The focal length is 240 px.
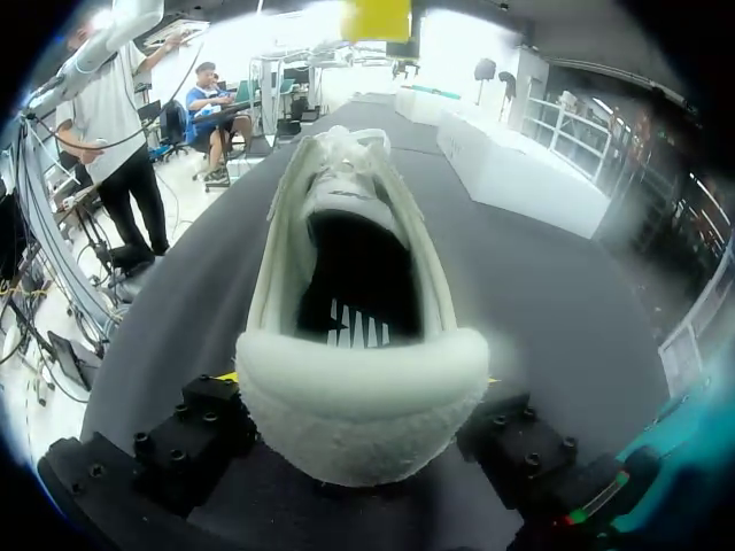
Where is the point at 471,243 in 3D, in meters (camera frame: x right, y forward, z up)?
(0.122, 0.246, 0.036)

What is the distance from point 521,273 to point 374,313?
19.3 centimetres

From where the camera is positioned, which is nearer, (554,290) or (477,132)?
(554,290)

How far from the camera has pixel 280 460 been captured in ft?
0.325

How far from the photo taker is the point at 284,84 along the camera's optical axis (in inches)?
98.05

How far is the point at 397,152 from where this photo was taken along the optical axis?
458mm

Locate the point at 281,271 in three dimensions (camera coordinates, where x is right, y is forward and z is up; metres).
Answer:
(-0.031, 0.092, 0.002)

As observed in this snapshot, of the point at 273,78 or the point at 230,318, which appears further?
the point at 273,78

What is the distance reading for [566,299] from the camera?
0.651 ft

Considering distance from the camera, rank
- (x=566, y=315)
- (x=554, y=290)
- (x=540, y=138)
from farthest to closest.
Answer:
(x=540, y=138) → (x=554, y=290) → (x=566, y=315)

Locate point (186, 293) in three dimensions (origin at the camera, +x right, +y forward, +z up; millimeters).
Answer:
(-150, 171, -14)

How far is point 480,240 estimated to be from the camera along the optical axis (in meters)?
0.252

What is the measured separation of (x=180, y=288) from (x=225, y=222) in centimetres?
10.2

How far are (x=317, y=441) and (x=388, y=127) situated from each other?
31.35 inches

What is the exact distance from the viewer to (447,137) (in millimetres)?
463

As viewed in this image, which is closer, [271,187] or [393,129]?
[271,187]

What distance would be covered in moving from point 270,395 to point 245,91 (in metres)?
2.307

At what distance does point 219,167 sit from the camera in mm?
1969

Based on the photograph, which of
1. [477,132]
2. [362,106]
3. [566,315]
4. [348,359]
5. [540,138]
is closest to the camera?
[348,359]

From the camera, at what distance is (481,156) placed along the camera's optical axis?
0.290 m

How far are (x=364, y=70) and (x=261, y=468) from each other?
4.414m

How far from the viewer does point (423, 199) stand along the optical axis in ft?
1.006

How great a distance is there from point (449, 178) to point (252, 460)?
448mm
